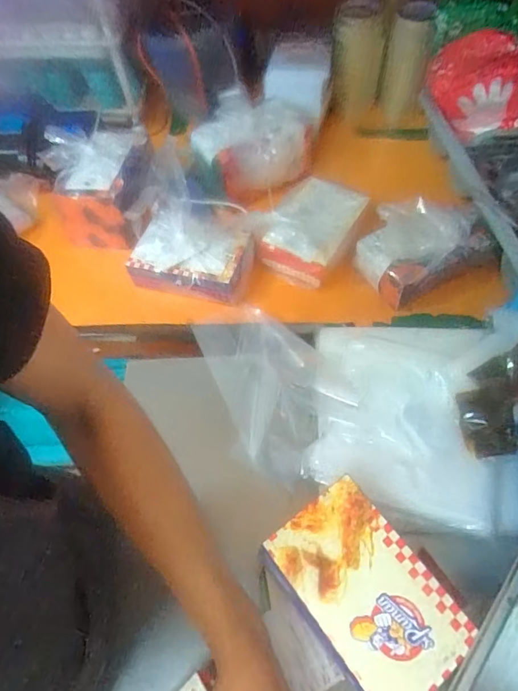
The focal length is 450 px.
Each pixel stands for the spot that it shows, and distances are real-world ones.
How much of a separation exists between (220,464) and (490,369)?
36.0cm

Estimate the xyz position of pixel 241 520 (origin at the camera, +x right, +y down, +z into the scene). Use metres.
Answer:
(-0.021, 0.209, 0.542)

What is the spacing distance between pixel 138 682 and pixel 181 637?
0.06 metres

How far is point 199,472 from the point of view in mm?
586

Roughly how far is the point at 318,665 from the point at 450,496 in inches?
8.66

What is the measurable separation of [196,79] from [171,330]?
507mm

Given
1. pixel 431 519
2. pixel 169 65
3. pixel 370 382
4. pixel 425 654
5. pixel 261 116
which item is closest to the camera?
pixel 425 654

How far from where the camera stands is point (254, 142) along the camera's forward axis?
753 millimetres

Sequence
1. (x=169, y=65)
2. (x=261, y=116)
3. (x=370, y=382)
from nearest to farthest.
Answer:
(x=370, y=382) → (x=261, y=116) → (x=169, y=65)

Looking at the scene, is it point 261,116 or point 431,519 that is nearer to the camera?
point 431,519

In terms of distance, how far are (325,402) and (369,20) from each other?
0.72 metres

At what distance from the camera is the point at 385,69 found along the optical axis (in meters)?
0.99

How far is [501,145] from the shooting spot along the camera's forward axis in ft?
2.74

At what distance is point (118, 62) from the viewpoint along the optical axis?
85.1cm

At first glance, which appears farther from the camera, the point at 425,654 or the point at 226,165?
the point at 226,165

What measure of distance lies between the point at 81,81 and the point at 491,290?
92.5 cm

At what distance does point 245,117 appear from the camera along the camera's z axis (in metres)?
0.73

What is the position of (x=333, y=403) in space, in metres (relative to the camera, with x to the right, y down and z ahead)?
(0.090, 0.070, 0.546)

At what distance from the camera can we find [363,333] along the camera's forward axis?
2.107 ft

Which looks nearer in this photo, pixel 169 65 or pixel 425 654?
pixel 425 654

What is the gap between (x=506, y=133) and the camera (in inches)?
32.82

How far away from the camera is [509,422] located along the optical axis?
0.53m

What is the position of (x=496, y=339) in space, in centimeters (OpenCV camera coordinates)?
(30.3, -0.8, 58.0)
